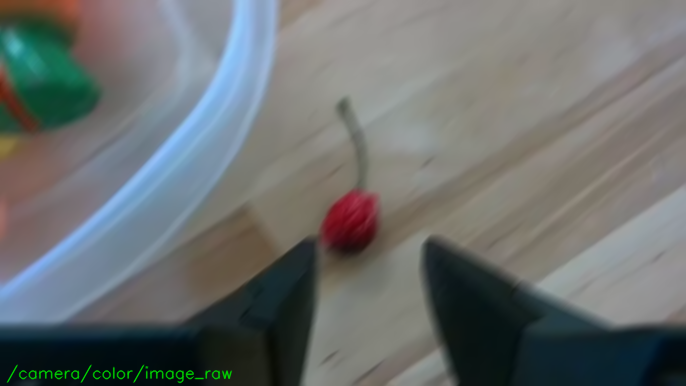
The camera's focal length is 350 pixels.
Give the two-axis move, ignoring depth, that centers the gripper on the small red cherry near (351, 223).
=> Left: 0.8 cm and up: 0.7 cm
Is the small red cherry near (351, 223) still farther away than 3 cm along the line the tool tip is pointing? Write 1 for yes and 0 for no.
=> 0
